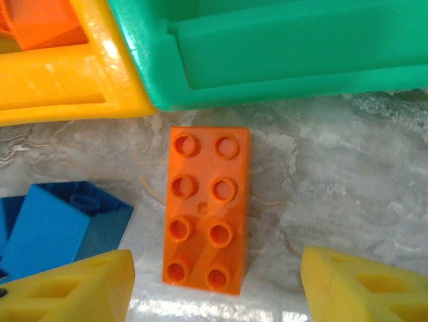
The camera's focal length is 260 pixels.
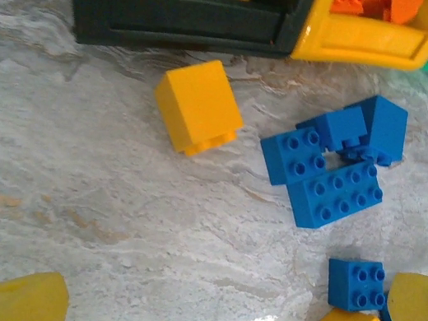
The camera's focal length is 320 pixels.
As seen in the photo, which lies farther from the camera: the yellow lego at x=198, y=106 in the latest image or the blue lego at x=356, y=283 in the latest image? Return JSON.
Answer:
{"estimate": "blue lego"}
